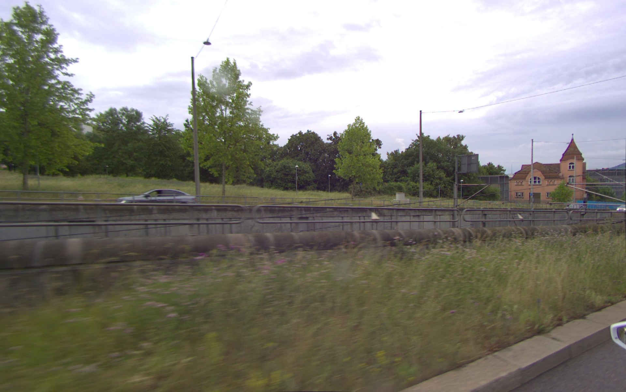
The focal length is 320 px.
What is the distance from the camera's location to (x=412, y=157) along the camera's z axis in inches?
2791

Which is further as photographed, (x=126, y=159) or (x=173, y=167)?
(x=173, y=167)

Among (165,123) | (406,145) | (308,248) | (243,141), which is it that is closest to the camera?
(308,248)

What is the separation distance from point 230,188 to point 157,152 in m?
22.0

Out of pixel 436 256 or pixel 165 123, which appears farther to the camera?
pixel 165 123

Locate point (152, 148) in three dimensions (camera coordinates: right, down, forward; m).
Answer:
(-27.26, -8.08, 53.72)

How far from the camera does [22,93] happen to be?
890 inches

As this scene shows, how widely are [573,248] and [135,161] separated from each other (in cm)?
5636

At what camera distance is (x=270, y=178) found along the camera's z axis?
171 ft

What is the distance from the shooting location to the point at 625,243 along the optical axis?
24.2 feet

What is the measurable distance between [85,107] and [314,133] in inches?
1676

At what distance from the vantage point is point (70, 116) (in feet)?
83.3

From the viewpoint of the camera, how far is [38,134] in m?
23.3

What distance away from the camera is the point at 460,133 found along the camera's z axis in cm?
7326

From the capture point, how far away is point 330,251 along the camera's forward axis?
17.1 feet

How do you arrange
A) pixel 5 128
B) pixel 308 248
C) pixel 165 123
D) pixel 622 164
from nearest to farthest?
pixel 308 248 → pixel 5 128 → pixel 622 164 → pixel 165 123

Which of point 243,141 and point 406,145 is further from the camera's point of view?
point 406,145

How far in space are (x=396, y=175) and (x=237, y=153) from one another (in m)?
49.7

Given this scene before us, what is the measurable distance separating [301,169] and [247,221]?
3706 centimetres

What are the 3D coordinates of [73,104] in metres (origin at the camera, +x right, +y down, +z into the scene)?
(-18.81, -7.01, 24.95)

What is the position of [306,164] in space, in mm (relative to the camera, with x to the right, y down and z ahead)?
(-1408, -5490, 54254)

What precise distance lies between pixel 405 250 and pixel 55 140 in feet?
89.7

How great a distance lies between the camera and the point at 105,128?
53.4 m
